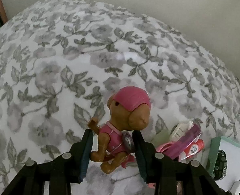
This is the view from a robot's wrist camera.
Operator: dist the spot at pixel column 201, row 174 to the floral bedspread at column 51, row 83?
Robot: 26.3 cm
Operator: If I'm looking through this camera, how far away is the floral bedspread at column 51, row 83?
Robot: 22.0 cm
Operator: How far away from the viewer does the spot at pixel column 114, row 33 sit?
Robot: 30.6 cm
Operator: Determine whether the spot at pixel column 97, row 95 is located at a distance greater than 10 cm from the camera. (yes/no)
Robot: Yes
